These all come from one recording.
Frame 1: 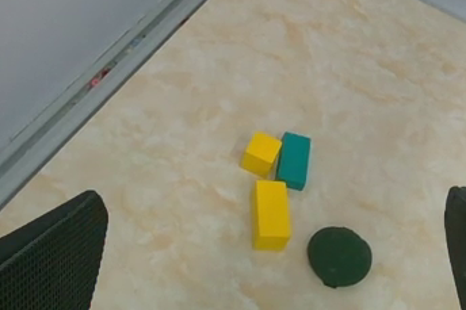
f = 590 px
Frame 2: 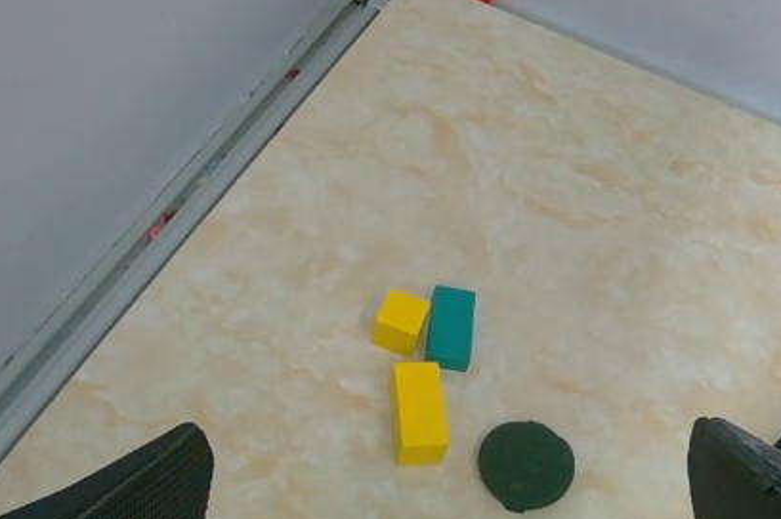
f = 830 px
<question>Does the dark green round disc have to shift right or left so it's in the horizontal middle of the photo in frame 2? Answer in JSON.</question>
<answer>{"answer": "left"}</answer>
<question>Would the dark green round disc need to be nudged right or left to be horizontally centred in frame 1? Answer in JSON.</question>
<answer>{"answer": "left"}</answer>
